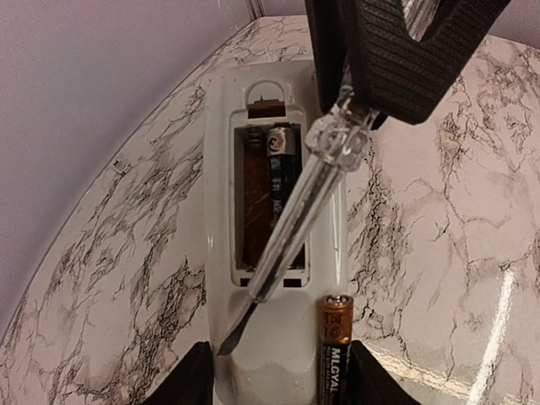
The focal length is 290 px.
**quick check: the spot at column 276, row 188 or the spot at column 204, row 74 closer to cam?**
spot at column 276, row 188

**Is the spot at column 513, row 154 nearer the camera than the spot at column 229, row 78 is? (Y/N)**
N

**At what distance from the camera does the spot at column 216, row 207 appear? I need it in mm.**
93

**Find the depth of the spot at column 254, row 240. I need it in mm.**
94

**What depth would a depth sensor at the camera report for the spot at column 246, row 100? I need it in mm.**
93

